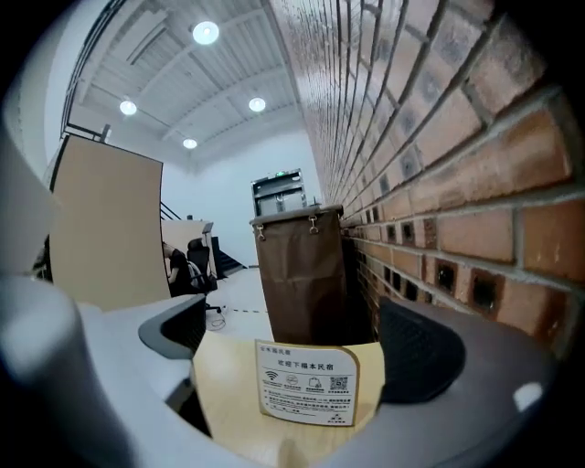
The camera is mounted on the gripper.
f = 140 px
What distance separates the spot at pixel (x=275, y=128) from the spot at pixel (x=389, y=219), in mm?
5897
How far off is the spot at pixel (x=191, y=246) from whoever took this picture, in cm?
190.3
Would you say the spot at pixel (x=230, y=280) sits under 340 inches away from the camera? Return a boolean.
true
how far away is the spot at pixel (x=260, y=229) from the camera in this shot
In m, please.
0.588
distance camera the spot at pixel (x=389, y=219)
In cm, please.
30.9
